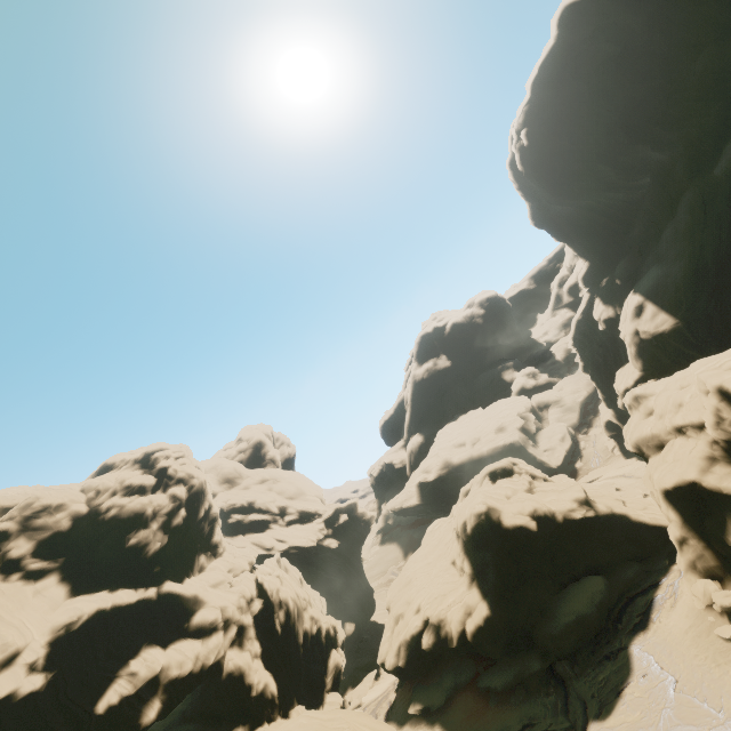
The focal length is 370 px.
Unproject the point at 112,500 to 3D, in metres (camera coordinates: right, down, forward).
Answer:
(-27.99, 14.97, 40.44)

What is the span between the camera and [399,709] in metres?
33.0

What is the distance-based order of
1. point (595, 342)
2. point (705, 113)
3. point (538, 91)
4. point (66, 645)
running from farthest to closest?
point (595, 342), point (538, 91), point (705, 113), point (66, 645)

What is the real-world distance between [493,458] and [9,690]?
212ft

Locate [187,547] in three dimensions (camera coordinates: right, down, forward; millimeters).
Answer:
(-19650, 20156, 40438)

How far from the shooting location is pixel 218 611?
3478 centimetres

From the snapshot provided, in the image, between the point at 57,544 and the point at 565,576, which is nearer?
the point at 565,576

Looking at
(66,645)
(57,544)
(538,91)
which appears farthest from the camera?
(538,91)

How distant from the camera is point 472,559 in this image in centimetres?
3231

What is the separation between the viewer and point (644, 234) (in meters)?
41.8

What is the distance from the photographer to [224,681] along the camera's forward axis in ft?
102

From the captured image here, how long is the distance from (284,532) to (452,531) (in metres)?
32.2

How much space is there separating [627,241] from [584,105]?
16175mm

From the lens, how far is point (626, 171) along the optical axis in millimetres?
39688

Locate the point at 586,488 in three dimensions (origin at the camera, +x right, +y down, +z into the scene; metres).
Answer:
(24.49, 13.61, 40.50)

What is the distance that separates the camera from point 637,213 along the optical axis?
43.3 m

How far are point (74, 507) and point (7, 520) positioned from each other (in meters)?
5.38

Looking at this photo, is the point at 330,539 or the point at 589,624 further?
the point at 330,539

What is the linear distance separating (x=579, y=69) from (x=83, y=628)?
68.7 metres

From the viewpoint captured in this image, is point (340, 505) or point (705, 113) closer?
point (705, 113)

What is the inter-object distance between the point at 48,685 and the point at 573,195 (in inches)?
2681

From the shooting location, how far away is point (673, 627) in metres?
23.0

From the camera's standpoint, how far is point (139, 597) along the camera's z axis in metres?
33.4
